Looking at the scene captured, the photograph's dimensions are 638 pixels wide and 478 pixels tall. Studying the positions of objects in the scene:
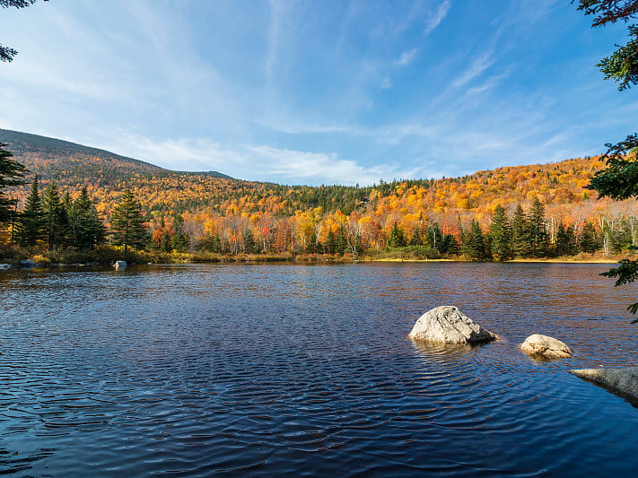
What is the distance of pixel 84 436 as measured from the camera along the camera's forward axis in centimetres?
692

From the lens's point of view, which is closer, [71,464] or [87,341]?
[71,464]

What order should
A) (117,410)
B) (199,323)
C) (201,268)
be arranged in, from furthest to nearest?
(201,268) > (199,323) > (117,410)

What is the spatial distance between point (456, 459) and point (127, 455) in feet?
19.0

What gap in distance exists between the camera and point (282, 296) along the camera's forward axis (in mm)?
28510

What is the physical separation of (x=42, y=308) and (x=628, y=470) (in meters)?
26.8

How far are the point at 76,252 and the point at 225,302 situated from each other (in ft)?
193

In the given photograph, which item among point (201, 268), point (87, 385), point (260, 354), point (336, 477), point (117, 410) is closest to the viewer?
point (336, 477)

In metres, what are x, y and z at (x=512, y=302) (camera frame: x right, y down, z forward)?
(14.07, 4.63, 24.76)

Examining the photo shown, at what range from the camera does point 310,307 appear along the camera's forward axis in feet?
76.2

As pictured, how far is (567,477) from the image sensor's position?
5.50m

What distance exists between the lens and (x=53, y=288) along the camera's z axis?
31074mm

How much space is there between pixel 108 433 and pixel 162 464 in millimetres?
1868

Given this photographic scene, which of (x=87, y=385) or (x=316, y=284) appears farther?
(x=316, y=284)

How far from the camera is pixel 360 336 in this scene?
50.2ft

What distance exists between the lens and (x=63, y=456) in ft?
20.4

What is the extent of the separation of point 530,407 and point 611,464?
2255 mm

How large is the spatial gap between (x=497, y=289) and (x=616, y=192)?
29.5m

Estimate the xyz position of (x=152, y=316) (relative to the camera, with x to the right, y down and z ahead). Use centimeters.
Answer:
(-936, 437, 1995)

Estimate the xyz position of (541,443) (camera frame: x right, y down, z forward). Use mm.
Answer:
(4301, 3951, 6575)

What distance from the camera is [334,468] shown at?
5.76 metres

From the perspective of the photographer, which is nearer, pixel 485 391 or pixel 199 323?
pixel 485 391

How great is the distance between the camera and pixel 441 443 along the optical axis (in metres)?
6.59
